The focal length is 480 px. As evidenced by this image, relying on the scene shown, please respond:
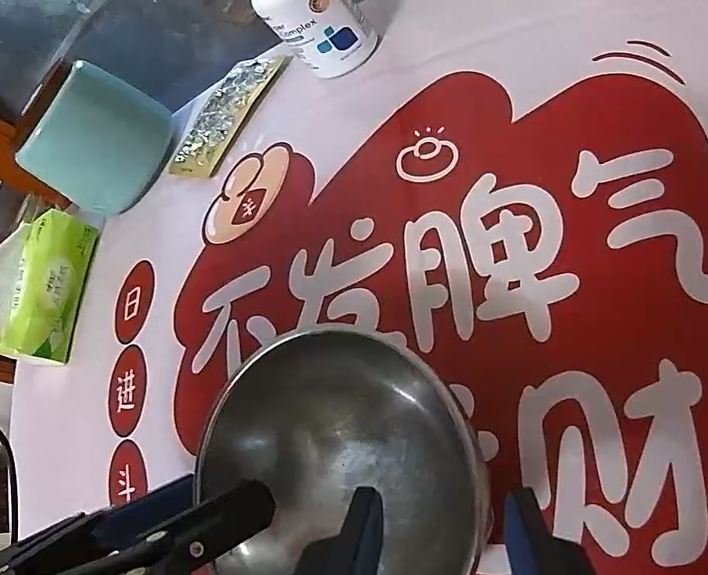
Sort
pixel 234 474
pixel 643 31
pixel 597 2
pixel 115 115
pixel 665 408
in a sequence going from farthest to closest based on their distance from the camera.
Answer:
1. pixel 115 115
2. pixel 597 2
3. pixel 643 31
4. pixel 234 474
5. pixel 665 408

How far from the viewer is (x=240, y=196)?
1.005 ft

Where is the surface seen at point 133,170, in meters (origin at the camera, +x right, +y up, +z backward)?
(-0.191, 0.106, -0.373)

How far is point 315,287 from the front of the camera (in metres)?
0.241

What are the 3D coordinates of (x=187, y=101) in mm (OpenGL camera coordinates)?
(-177, 196, -451)

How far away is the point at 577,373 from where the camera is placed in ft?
0.522

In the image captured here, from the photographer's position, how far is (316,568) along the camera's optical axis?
0.083 m

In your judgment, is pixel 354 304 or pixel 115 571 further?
pixel 354 304

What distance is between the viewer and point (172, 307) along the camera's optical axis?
0.306 meters

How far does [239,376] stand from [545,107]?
18.4 centimetres

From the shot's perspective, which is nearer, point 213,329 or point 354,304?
point 354,304

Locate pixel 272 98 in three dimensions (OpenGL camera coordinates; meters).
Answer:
(-0.065, 0.142, -0.336)

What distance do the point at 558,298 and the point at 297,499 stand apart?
126mm

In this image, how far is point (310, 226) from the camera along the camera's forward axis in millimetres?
259

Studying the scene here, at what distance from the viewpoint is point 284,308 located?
0.811 ft

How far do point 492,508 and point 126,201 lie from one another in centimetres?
38.1

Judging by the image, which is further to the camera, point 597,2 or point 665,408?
point 597,2

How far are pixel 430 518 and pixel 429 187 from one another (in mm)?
153

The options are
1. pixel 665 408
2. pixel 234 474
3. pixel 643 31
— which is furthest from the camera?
pixel 643 31

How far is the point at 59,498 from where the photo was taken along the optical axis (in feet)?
1.093

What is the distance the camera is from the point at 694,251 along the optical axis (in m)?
0.150

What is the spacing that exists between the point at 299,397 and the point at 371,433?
29 millimetres

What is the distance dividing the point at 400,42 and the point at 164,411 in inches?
10.87
